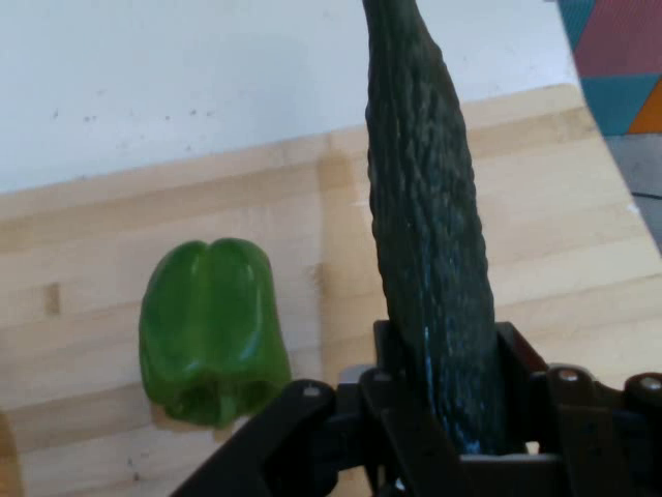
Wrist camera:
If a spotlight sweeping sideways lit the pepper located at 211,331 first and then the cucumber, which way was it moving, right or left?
Right

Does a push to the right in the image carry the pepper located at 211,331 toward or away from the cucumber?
Toward

